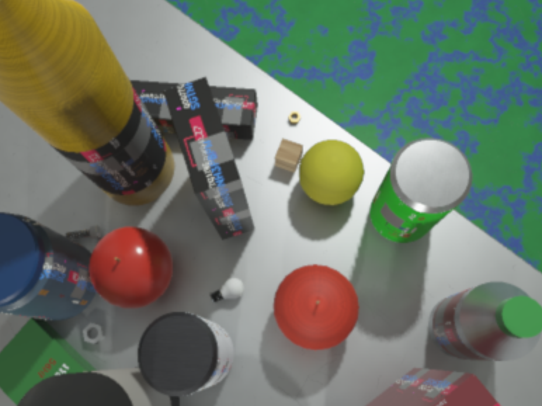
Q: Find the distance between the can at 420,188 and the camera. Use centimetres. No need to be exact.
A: 42 centimeters.
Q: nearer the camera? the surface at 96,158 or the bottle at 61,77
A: The bottle at 61,77.
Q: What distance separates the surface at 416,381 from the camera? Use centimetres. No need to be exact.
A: 43 centimeters.
